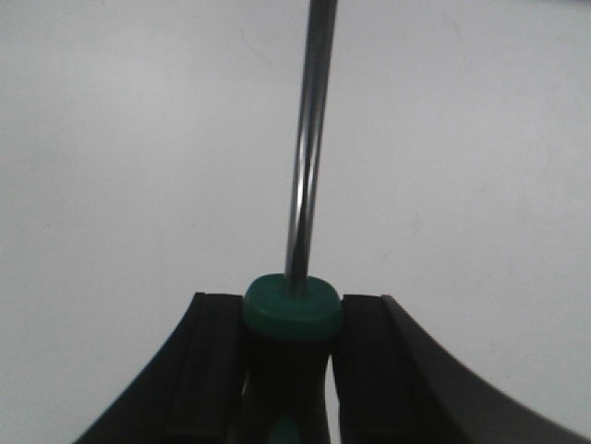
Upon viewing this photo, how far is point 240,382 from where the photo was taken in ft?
0.303

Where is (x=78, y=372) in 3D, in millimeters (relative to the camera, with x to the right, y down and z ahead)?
(-130, 97, 275)

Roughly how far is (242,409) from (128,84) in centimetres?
27.0

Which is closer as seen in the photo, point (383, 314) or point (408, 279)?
point (383, 314)

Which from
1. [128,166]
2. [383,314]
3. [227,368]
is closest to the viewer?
[227,368]

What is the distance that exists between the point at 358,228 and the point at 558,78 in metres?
0.156

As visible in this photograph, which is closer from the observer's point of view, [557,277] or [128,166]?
[557,277]

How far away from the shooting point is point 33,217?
0.297 metres

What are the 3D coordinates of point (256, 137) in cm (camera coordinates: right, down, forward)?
(-2.7, -4.6, 29.8)

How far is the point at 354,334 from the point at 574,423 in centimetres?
22.1

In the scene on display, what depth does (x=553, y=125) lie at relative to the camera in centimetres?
28.4

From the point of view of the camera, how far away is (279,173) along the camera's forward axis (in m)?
0.291

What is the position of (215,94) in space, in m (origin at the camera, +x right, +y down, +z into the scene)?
(-0.055, -0.075, 0.306)

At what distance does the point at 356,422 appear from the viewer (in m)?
0.075

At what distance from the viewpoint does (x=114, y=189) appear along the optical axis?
0.975ft

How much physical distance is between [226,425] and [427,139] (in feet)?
0.808

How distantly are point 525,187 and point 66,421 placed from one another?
0.993 ft

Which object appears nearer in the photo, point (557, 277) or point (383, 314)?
point (383, 314)

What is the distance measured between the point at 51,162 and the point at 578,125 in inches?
13.14

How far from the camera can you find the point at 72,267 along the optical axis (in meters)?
0.288

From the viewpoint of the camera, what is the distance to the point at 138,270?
0.285 metres

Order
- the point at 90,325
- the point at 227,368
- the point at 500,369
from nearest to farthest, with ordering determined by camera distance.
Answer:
the point at 227,368
the point at 500,369
the point at 90,325

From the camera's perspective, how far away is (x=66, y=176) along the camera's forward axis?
302 millimetres
